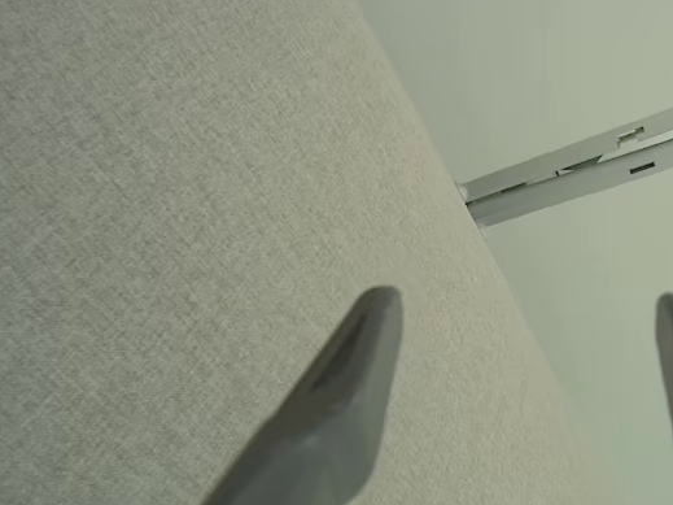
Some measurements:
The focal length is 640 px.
The camera sees the spot at (394, 8) at a depth of 792 mm.
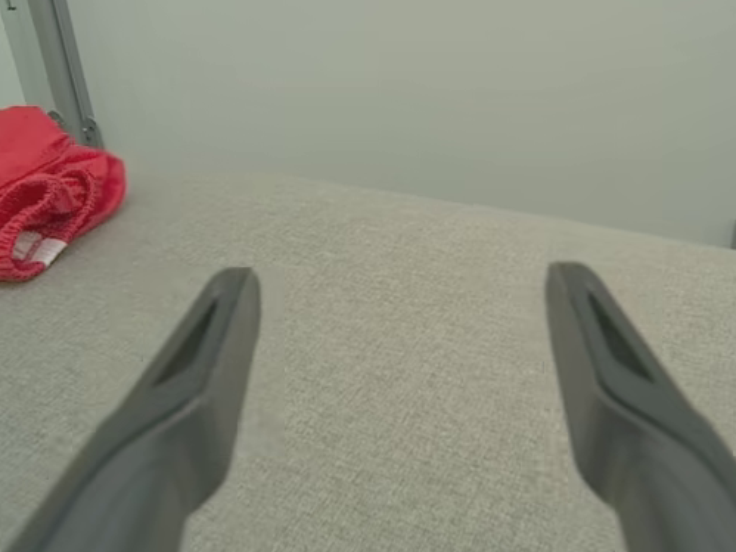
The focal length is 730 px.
The camera sees the spot at (134, 151) at a depth of 1128 mm.
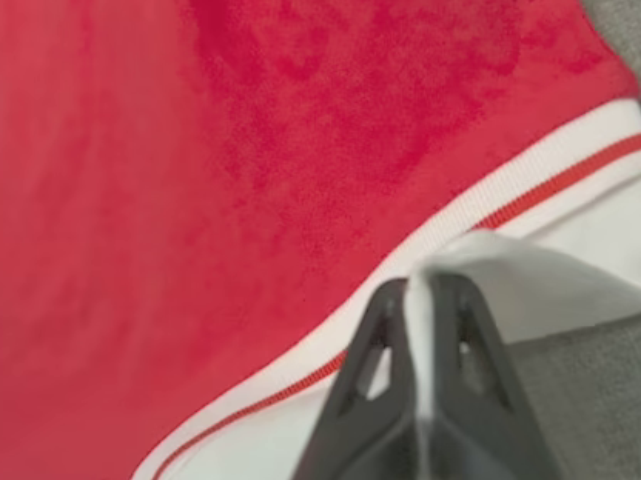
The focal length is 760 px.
The camera sees the spot at (481, 62) at a depth of 162 mm.
